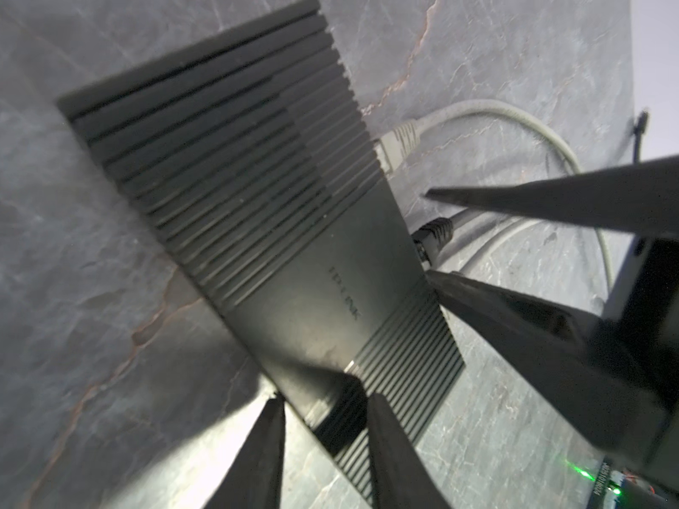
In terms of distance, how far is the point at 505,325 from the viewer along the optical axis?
0.10 meters

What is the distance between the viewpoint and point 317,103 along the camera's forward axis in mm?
85

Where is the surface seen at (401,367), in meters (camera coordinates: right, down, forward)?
(0.022, 0.039, 0.108)

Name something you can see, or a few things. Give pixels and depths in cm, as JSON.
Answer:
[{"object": "switch", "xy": [261, 198], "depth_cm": 7.6}, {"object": "grey plug", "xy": [397, 145], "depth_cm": 12.1}]

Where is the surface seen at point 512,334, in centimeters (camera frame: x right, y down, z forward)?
(5.8, 2.6, 10.2)

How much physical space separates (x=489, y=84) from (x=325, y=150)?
144 mm

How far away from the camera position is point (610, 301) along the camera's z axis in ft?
0.41

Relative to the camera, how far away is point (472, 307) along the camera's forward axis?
112 millimetres

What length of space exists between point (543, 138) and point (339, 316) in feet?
0.74

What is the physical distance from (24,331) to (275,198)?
68 mm

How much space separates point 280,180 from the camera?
0.258 ft

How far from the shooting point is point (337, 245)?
9.0 cm

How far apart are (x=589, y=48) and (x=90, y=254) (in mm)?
385

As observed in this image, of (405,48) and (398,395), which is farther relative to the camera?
(405,48)

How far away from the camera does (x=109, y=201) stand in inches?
2.87

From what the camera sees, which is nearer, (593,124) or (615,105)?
(593,124)

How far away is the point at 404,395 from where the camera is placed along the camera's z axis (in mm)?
110

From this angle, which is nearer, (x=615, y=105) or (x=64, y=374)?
(x=64, y=374)
